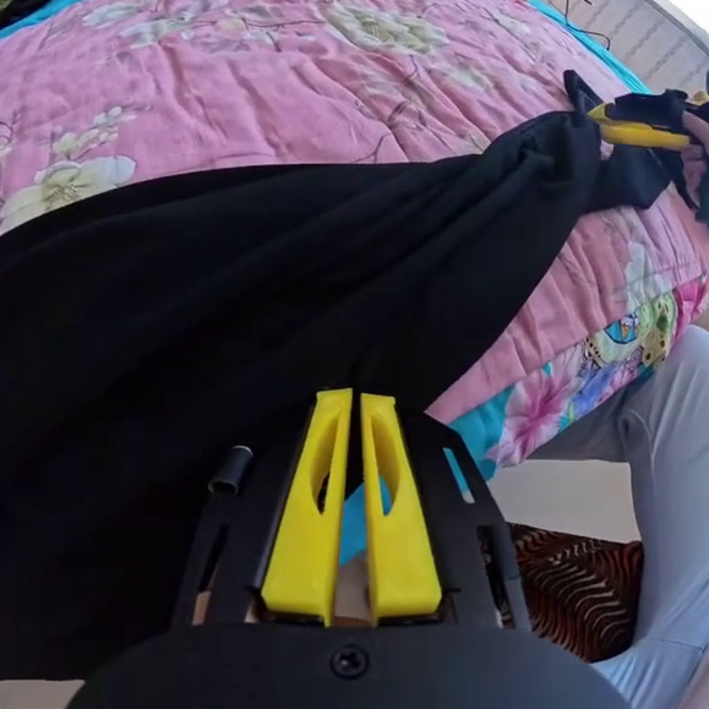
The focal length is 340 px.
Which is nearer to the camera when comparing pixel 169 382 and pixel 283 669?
pixel 283 669

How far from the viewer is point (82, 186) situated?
180 mm

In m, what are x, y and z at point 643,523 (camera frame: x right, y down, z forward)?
(0.358, 0.197, 0.301)

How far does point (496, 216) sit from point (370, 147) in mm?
110

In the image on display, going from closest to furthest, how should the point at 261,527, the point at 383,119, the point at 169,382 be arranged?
the point at 261,527, the point at 169,382, the point at 383,119

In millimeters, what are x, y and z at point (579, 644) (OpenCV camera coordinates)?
(244, 304, 237)

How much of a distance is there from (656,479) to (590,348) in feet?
0.737

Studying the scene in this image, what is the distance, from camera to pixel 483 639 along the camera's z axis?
0.043 meters

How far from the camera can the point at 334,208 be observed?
19.8 cm

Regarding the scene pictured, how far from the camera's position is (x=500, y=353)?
221mm

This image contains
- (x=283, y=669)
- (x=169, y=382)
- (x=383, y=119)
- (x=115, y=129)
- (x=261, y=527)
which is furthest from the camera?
(x=383, y=119)

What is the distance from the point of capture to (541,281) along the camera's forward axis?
24.2cm

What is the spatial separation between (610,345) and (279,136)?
0.346 meters

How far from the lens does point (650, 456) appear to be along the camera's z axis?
331 millimetres

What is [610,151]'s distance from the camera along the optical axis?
32.0cm

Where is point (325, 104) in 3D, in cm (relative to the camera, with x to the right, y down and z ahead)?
(-2.6, -21.8, 26.0)

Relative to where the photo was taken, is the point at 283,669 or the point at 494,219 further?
the point at 494,219

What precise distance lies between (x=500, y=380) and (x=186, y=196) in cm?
23.0

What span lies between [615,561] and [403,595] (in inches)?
16.62

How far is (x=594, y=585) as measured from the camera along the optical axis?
0.275 metres

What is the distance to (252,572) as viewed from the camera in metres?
0.060

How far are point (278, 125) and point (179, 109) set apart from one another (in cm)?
8.7

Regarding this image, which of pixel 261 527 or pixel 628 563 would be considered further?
pixel 628 563
